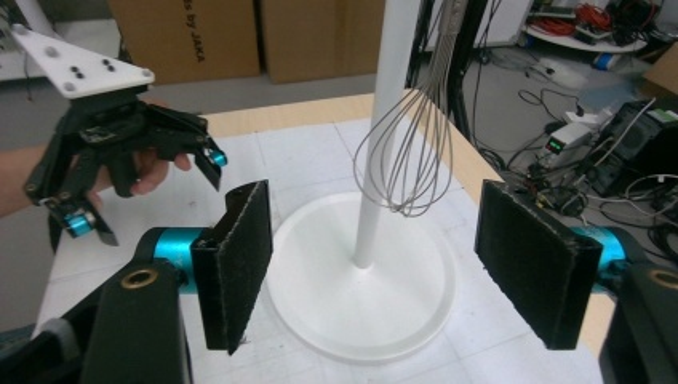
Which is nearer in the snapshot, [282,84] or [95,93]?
[95,93]

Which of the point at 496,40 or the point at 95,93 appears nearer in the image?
the point at 95,93

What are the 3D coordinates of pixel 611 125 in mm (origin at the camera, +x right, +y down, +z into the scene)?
(1036, -250, 1309)

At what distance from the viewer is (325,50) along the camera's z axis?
180.3 cm

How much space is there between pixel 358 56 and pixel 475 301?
175.1 centimetres

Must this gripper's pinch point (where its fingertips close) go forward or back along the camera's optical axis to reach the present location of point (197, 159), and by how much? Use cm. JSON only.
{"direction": "forward", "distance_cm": 21.6}

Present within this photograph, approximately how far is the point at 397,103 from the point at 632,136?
144.5 centimetres

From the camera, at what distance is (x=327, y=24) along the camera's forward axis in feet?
5.62

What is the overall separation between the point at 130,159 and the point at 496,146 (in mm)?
1619

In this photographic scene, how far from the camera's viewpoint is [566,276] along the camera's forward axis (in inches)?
2.63

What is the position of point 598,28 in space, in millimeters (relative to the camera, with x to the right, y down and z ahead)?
(1620, -1018, 2149)

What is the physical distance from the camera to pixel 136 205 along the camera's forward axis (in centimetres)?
43.3

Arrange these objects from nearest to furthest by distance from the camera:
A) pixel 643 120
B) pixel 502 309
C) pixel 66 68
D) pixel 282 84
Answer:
pixel 66 68 < pixel 502 309 < pixel 643 120 < pixel 282 84

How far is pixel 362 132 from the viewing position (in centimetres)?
56.5

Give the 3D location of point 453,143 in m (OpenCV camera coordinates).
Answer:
(0.191, -0.081, 0.580)

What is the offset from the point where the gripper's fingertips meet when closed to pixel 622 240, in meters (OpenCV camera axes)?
(0.050, 0.004, -0.042)

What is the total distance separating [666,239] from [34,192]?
1.76 meters

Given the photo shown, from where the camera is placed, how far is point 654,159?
127.6cm

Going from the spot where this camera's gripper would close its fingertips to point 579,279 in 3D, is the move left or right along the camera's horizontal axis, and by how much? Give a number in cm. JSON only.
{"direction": "right", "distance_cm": 3.8}

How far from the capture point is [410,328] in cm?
33.0

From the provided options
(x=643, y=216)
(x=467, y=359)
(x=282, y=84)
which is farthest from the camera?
(x=282, y=84)

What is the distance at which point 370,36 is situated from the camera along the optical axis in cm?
182.8

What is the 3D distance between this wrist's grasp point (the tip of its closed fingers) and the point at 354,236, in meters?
0.30

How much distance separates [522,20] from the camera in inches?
86.68

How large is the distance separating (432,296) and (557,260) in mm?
306

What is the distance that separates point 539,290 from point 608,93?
253.8 cm

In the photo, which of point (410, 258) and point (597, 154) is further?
point (597, 154)
